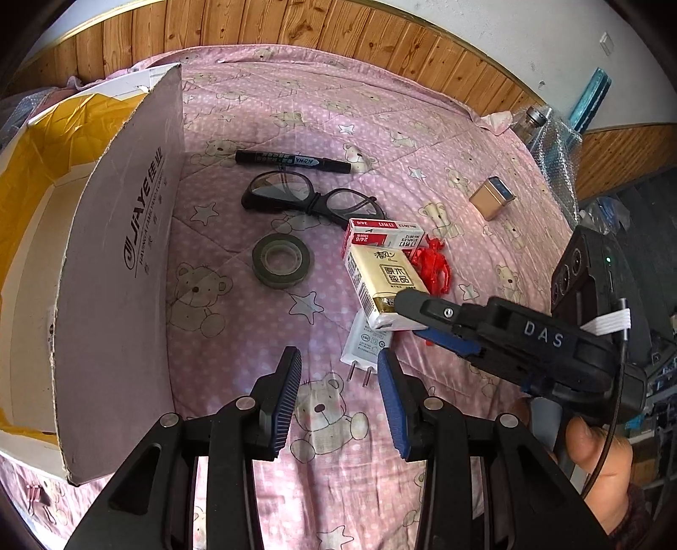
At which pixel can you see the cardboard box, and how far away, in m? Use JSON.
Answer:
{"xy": [114, 262], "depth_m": 0.087}

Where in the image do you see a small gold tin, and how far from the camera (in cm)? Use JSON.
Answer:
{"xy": [493, 197], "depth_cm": 31.4}

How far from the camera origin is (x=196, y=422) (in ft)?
0.227

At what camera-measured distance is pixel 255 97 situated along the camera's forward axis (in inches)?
12.97

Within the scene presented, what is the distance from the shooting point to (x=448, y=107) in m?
0.562

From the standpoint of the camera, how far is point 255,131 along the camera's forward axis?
11.24 inches

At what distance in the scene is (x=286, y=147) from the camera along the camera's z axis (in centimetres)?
28.4

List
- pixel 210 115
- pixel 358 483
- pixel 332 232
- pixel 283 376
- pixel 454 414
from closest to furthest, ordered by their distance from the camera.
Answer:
pixel 454 414 < pixel 283 376 < pixel 358 483 < pixel 332 232 < pixel 210 115

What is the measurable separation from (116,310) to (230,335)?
93 mm

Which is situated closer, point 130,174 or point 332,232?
point 130,174

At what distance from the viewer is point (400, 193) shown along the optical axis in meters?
0.297

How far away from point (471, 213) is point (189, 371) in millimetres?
382

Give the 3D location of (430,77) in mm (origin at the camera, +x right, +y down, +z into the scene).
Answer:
(249, -564, 498)

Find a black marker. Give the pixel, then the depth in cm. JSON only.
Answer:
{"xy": [292, 162], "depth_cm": 26.5}

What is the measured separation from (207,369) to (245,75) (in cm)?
52.8

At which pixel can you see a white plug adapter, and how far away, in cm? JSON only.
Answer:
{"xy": [366, 347], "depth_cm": 17.9}

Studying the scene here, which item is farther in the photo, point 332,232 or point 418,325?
point 332,232

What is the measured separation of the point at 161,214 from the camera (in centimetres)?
16.1

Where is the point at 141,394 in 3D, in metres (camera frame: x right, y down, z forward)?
(-0.098, 0.053, 0.094)

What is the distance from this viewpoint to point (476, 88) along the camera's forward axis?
518 mm

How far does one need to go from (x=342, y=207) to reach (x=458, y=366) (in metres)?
0.184
